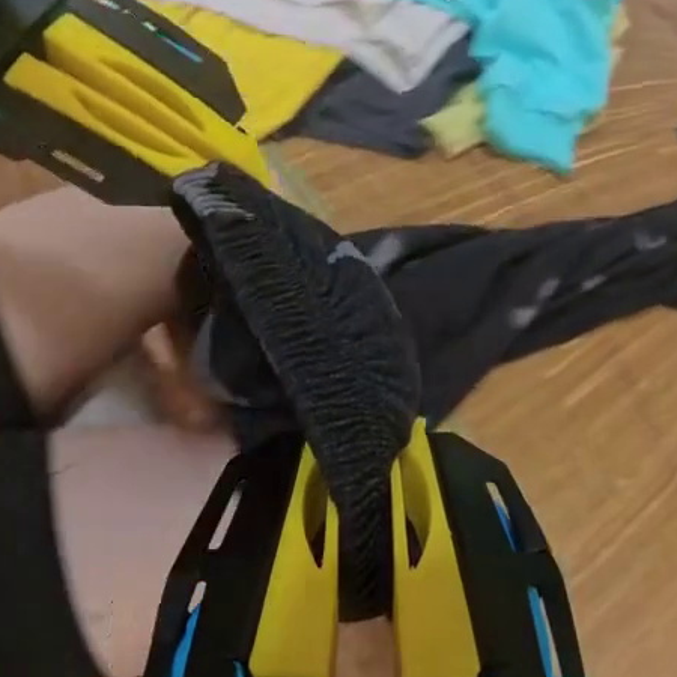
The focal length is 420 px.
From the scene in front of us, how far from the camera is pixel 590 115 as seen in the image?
40.9 cm

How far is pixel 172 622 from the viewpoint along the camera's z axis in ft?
0.19

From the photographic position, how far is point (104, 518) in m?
0.23

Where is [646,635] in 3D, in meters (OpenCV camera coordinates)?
(0.274, 0.248, 0.247)

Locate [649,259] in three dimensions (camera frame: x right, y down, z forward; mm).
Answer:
(291, -88, 339)

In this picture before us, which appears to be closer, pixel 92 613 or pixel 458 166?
pixel 92 613

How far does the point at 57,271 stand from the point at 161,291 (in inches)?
3.73

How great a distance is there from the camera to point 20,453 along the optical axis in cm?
25.0

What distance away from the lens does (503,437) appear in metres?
0.30

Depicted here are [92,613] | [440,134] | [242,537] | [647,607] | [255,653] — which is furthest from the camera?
[440,134]

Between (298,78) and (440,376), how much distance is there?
0.34 meters

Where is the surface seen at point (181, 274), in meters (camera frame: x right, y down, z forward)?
(-0.145, -0.062, 0.381)

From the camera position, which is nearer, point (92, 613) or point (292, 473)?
point (292, 473)

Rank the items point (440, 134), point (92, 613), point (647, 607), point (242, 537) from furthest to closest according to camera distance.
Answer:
point (440, 134), point (647, 607), point (92, 613), point (242, 537)

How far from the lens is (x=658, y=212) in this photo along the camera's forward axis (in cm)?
36.6

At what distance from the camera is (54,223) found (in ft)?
1.07

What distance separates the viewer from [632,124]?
460 millimetres

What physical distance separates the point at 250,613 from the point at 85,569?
230 millimetres

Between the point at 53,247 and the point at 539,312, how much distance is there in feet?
1.33

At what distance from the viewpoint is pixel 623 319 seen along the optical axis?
13.78 inches

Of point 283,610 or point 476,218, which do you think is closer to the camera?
point 283,610

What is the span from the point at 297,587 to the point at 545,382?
0.31 m

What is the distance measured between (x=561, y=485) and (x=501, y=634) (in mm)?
291
